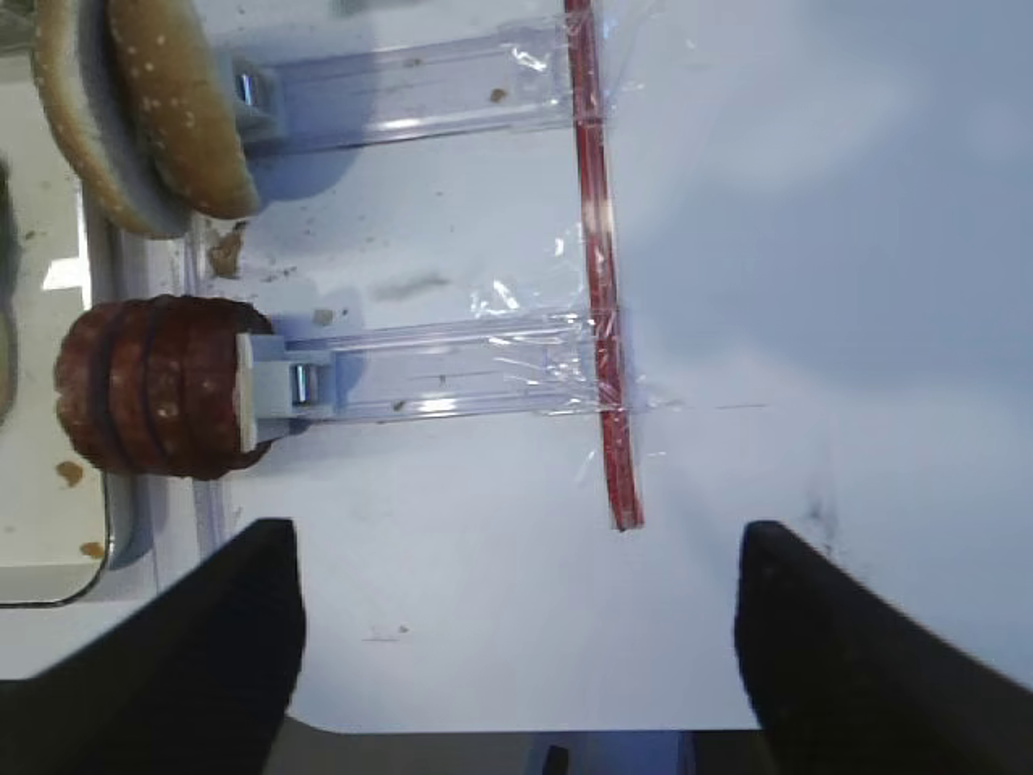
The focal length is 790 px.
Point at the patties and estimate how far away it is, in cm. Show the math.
Position in the image: (152, 388)
Edge pixels: (157, 473), (165, 296)
Size in the image = sqrt((165 - 157)^2 + (473 - 296)^2) = 177 px
Physical size ≈ 6.1 cm
Depth = focal length * physical size / size in the image = 790 * 6.1 / 177 = 27.2 cm
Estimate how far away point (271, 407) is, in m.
0.273
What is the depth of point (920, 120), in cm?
27.8
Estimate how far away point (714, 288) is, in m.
0.290
